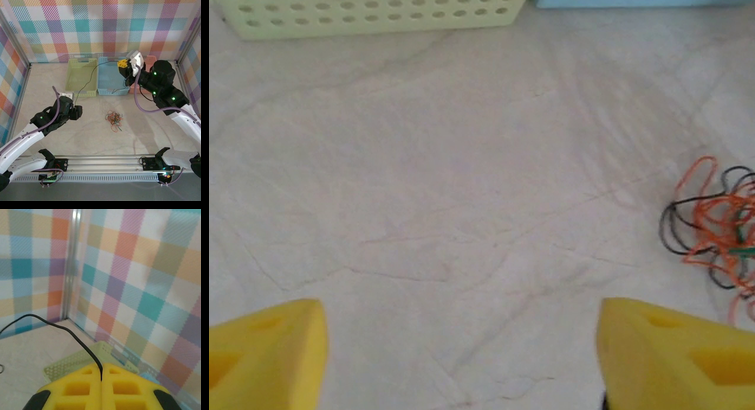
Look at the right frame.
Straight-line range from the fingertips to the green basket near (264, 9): 0.238 m.
